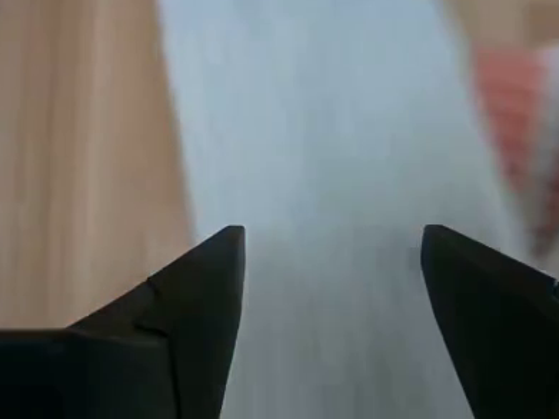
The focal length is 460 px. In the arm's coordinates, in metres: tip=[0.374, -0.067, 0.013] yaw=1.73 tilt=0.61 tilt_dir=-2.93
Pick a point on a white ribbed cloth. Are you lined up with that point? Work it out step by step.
White ribbed cloth: at (323, 233)
Spot straight below the gripper: (337, 253)
Error right in the image ~ -0.004 m
Error up in the image ~ 0.006 m
Image right, in the arm's axes = (cos(yaw), sin(yaw)) = (cos(1.73), sin(1.73)) = (-0.159, 0.987)
Image up, in the arm's axes = (-sin(yaw), cos(yaw)) = (-0.987, -0.159)
Move = error right * image right + error up * image up = -0.004 * (-0.159, 0.987) + 0.006 * (-0.987, -0.159) = (-0.005, -0.005) m
Target = tip + move = (0.374, -0.067) + (-0.005, -0.005) = (0.369, -0.072) m
Length of the move = sqrt((-0.005)**2 + (-0.005)**2) = 0.007 m
Lined up (within 0.02 m)? 0.007 < 0.02, so yes
